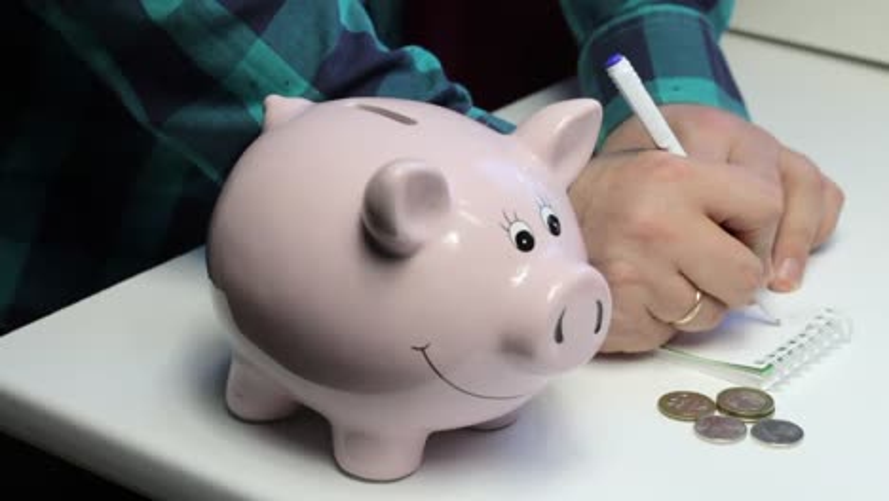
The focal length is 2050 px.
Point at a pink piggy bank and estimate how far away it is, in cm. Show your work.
Position in the image: (405, 272)
Opposite edges: (230, 317), (576, 222)
Size in the image = √((576 − 230)² + (317 − 222)²) = 359 px
Actual size ≈ 14.0 cm
Depth = focal length × actual size ÷ size in the image = 2050 × 14.0 ÷ 359 = 79.9 cm
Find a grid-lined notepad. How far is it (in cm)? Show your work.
Position in the image: (762, 344)
Opposite edges: (660, 353), (850, 331)
Size in the image = √((850 − 660)² + (353 − 331)²) = 191 px
Actual size ≈ 8.8 cm
Depth = focal length × actual size ÷ size in the image = 2050 × 8.8 ÷ 191 = 94.5 cm
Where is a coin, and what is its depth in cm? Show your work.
Position in the image: (720, 429)
Opposite edges: (696, 427), (745, 431)
Size in the image = √((745 − 696)² + (431 − 427)²) = 49 px
Actual size ≈ 2.1 cm
Depth = focal length × actual size ÷ size in the image = 2050 × 2.1 ÷ 49 = 87.9 cm
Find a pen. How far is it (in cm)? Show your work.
Position in the image: (656, 126)
Opposite edges: (612, 55), (777, 323)
Size in the image = √((777 − 612)² + (323 − 55)²) = 315 px
Actual size ≈ 14.5 cm
Depth = focal length × actual size ÷ size in the image = 2050 × 14.5 ÷ 315 = 94.4 cm
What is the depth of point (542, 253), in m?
0.80
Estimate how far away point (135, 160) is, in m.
1.12
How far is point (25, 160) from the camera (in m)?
1.12
